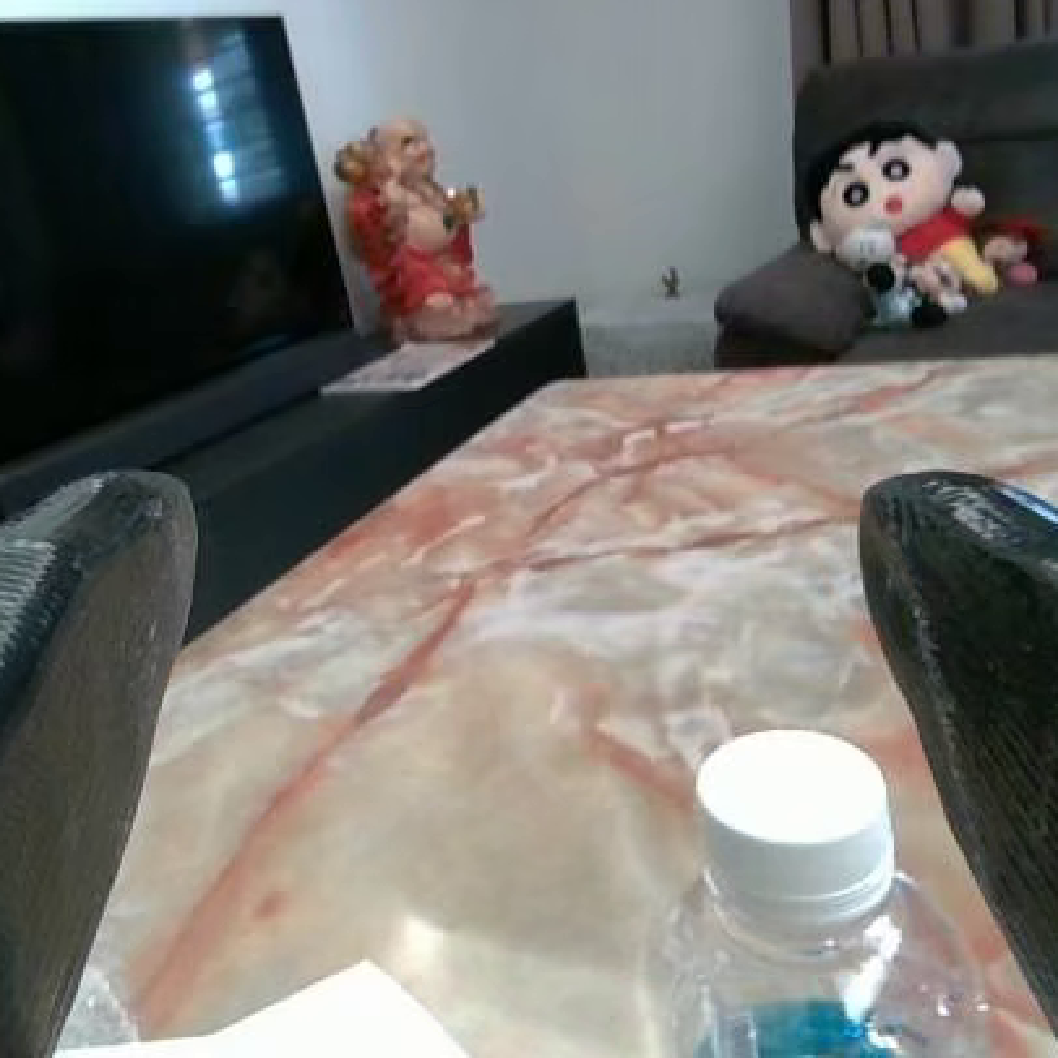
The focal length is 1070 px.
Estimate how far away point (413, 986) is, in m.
0.315
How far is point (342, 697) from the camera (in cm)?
49.0
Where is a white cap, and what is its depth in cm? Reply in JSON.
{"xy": [798, 837], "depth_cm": 15.7}
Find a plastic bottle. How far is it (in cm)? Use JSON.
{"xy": [798, 952], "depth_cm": 16.3}
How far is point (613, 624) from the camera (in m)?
0.504
